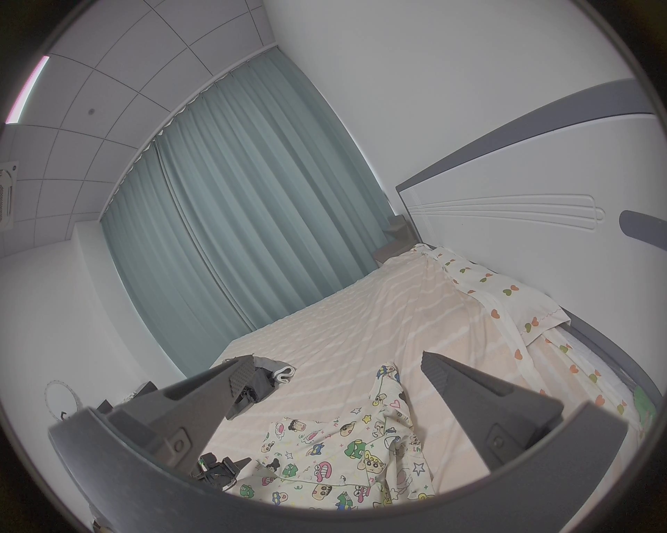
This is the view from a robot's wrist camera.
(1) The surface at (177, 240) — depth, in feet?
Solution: 4.9 ft
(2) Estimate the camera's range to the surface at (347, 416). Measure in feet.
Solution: 1.2 ft
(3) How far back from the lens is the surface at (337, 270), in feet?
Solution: 5.3 ft
